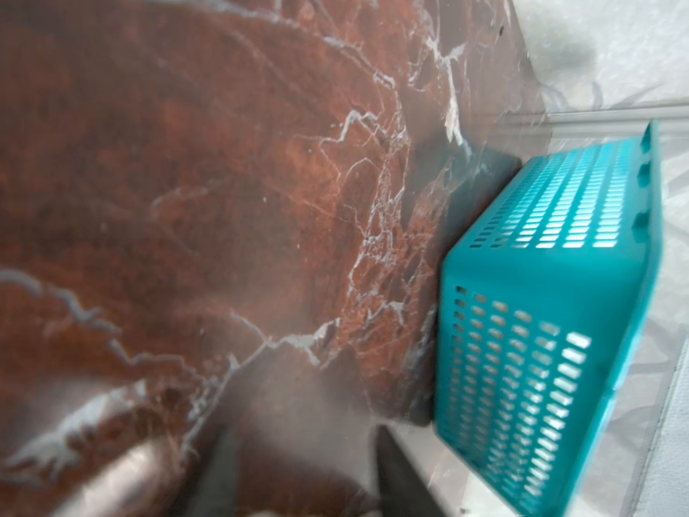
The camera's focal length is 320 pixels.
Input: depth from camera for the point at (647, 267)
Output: 0.166 m
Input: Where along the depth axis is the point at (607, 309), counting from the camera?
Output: 0.176 m
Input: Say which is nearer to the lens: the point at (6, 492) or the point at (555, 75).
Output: the point at (6, 492)
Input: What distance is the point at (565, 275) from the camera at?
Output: 0.192 m
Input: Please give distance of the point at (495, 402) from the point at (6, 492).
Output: 0.276 m
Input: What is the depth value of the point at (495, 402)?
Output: 0.255 m
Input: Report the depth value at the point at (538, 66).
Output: 0.445 m
